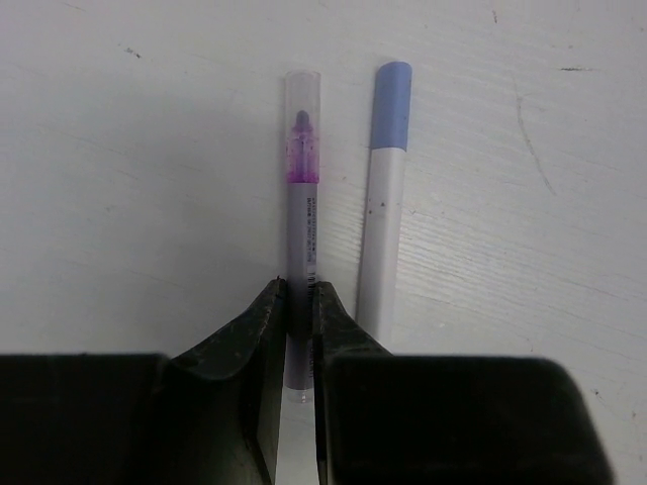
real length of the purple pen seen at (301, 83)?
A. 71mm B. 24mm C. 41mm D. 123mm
D.

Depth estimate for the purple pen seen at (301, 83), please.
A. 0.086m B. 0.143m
B.

